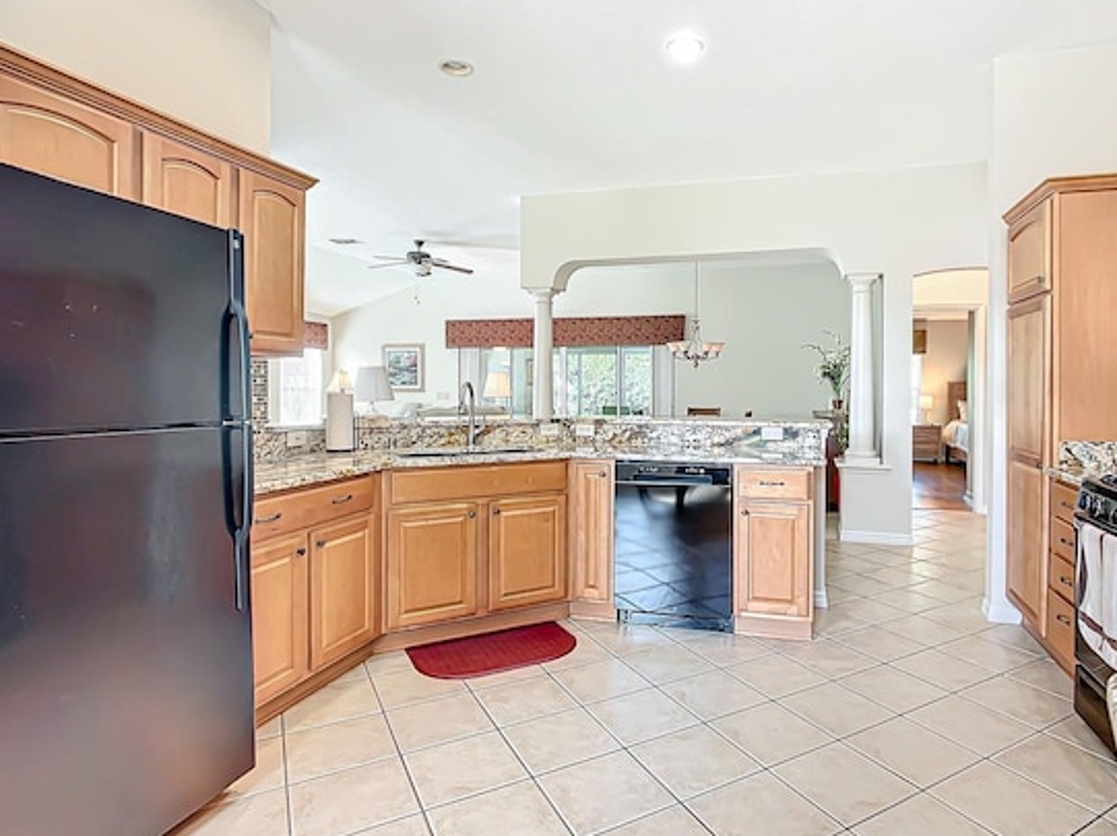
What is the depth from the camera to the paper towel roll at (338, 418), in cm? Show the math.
Edge pixels: (339, 390), (340, 452)
Actual size across the line of sight ≈ 31.9 cm
Apparent size = √((340 - 339)² + (452 - 390)²) = 62 px
Focal length ≈ 660 px
Distance = focal length · actual size / apparent size = 660 · 31.9 / 62 = 339.6 cm
